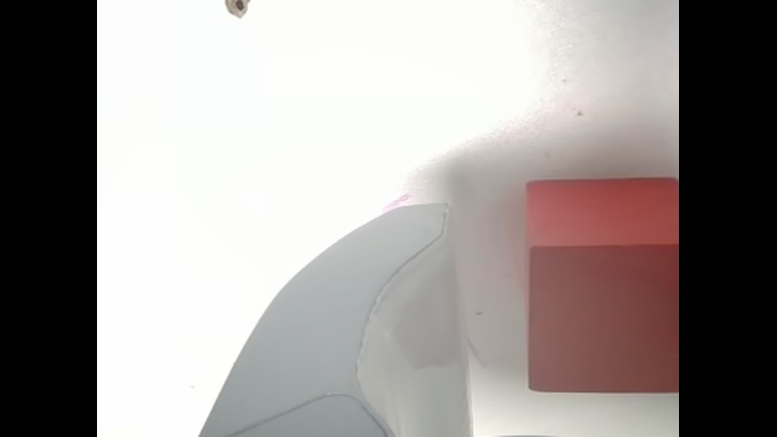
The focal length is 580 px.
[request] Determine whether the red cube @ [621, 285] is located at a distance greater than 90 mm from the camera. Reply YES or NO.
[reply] YES
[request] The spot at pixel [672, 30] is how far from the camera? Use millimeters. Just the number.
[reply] 132
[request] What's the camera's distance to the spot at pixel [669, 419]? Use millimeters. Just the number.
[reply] 177
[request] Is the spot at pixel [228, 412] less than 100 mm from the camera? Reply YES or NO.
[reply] YES
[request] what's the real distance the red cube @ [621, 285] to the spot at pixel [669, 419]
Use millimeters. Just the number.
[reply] 89
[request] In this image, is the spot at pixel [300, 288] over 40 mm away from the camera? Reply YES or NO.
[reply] YES
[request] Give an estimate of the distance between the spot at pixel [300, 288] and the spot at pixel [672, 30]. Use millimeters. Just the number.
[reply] 104
